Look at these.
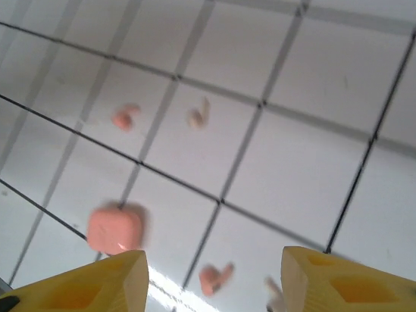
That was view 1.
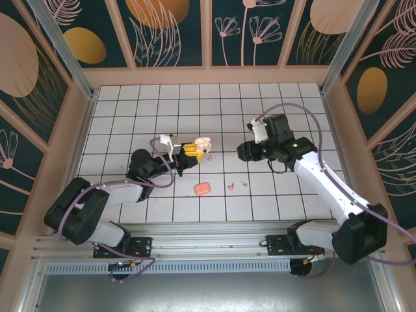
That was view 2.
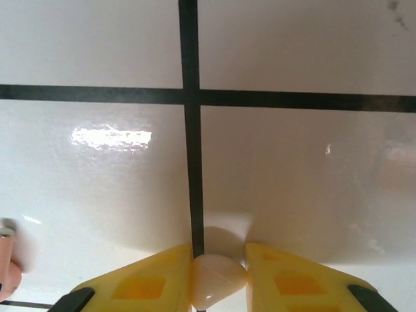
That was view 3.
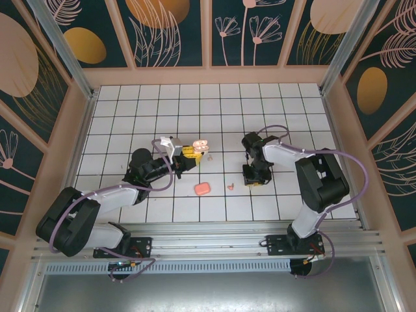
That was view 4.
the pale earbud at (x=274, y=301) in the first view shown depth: 0.25 metres.
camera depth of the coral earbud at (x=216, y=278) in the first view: 0.27 metres.
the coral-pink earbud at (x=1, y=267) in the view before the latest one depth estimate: 0.09 metres.
